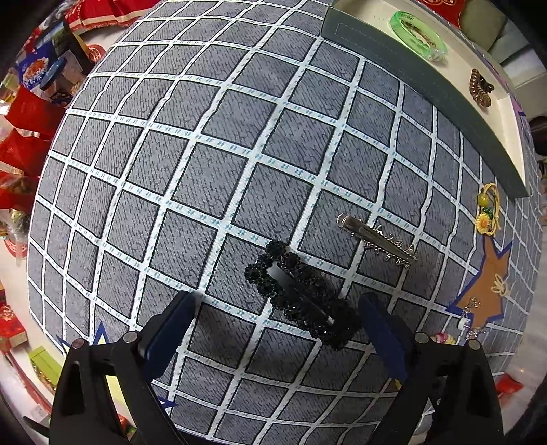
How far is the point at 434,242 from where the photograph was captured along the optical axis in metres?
0.106

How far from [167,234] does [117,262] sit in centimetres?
3.8

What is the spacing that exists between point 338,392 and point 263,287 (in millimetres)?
87

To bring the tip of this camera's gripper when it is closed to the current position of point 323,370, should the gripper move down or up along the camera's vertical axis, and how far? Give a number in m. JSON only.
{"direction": "down", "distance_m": 0.043}

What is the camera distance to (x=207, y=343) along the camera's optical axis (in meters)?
0.097

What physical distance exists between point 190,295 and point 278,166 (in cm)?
7.7

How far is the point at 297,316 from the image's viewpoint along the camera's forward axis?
0.098 m

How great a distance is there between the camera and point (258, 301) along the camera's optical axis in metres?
0.099

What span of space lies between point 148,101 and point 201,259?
0.344 ft

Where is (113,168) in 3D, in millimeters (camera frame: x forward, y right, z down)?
(93, -97, -39)

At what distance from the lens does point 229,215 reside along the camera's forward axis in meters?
0.098

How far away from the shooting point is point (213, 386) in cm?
9.6

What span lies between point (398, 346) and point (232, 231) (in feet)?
0.291

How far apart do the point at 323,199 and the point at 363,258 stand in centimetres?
3.7

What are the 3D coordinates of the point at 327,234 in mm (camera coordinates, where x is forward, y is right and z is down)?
(101, 25, 0)

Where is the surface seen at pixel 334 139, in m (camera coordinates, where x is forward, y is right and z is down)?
(0.102, 0.031, -0.050)

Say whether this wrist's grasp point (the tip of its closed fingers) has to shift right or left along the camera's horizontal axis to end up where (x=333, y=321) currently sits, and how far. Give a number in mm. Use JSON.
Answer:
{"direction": "right", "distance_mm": 30}

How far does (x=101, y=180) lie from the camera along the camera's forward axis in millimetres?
93

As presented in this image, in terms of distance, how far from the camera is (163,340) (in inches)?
2.73

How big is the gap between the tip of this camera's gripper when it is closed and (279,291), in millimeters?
35

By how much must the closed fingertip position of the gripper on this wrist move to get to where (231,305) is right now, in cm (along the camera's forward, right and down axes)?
(-3.3, -2.2, 0.0)

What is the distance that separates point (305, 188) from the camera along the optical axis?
10.1cm
